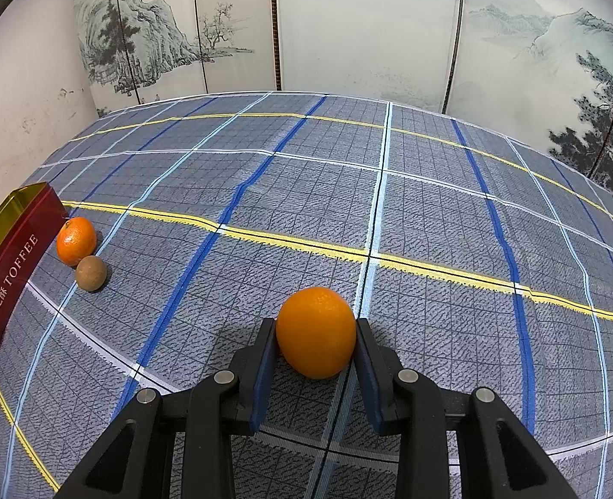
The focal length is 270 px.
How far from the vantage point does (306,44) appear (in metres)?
0.58

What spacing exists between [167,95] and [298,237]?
132.7 centimetres

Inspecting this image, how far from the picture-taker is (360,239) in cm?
16.7

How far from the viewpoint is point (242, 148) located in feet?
0.84

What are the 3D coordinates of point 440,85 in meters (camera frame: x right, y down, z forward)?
(0.358, -0.447, 0.547)

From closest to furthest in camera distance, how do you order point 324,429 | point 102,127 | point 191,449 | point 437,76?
point 191,449 → point 324,429 → point 102,127 → point 437,76

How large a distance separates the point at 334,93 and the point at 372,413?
793 millimetres

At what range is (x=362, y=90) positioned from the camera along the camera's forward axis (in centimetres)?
64.3

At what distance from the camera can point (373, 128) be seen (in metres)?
0.29

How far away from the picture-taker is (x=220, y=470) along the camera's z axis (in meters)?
0.04

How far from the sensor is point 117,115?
475 mm

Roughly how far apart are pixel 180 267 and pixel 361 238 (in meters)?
0.12

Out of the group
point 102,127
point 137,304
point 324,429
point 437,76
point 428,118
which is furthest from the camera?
point 437,76

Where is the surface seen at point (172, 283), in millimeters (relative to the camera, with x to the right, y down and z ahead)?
(-83, 20, 147)

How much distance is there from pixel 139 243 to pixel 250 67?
828 millimetres

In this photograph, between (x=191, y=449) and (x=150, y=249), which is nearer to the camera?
(x=191, y=449)

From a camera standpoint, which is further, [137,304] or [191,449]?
[137,304]

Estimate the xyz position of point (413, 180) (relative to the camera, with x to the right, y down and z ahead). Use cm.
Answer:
(9.4, -6.1, 21.3)

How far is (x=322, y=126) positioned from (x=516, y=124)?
61.4 centimetres

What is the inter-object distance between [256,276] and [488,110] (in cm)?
74.9

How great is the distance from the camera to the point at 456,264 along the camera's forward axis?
15.1 centimetres

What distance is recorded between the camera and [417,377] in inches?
2.81

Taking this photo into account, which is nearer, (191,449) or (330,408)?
(191,449)
